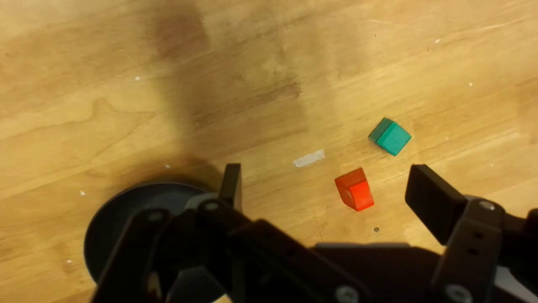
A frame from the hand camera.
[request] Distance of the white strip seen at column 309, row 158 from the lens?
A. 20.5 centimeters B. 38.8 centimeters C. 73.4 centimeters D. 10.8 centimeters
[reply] B
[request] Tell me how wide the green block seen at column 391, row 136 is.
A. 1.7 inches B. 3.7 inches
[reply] A
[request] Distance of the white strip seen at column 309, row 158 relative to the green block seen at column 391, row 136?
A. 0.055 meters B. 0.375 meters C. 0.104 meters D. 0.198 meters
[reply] C
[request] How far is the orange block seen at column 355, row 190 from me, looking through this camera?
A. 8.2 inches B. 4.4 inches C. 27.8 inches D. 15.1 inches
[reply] D
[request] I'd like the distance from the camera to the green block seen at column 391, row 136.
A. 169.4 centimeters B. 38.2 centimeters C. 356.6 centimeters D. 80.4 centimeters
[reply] B
